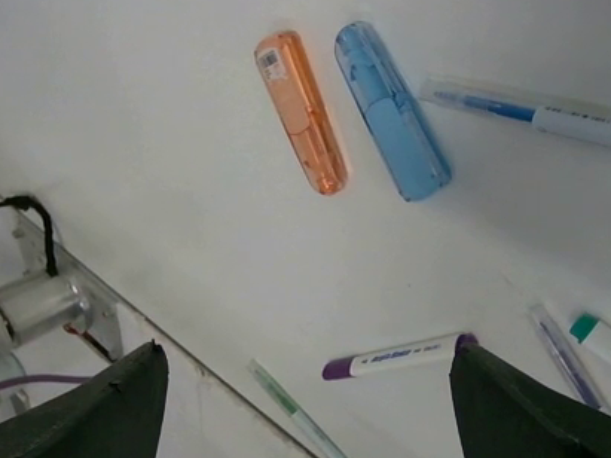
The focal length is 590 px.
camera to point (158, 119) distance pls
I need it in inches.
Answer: 16.2 in.
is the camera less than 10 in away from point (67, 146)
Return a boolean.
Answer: False
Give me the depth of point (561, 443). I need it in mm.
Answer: 81 mm.
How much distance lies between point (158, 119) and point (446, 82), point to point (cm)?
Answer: 22.8 cm.
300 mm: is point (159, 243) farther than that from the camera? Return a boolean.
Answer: True
